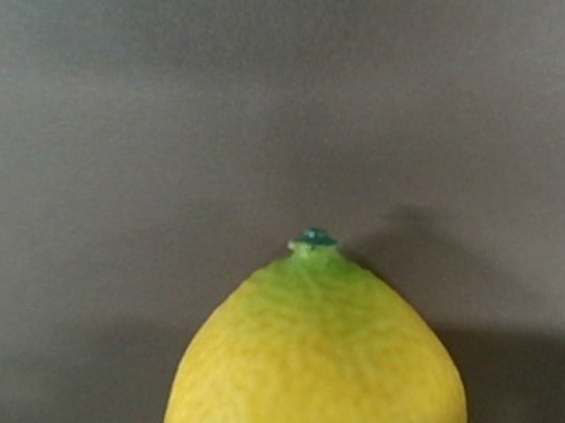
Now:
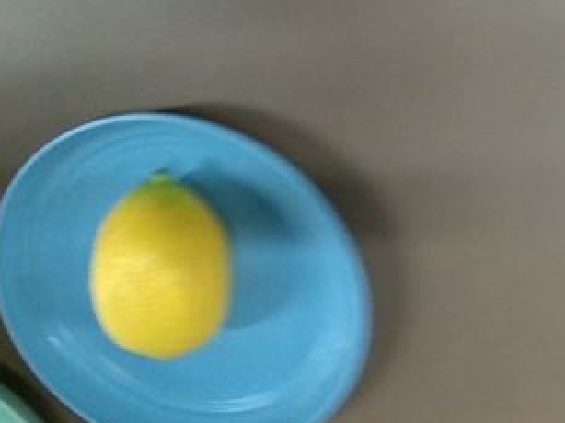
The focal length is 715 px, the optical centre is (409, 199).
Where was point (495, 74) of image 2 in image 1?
out of view
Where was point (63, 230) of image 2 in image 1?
out of view
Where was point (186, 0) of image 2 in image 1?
out of view
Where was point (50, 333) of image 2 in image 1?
out of view
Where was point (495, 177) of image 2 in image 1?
out of view
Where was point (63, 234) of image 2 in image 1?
out of view
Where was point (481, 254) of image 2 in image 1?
out of view
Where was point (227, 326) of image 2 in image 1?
out of view
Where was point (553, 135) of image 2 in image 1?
out of view
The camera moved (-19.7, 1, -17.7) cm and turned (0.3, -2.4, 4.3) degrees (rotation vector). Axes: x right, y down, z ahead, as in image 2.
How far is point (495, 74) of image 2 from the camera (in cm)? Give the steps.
Same point in image 1: out of view, so can't triangulate
Depth by eye: about 32.9 cm
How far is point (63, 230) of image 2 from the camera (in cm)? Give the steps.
Same point in image 1: out of view, so can't triangulate
Depth by eye: about 36.7 cm
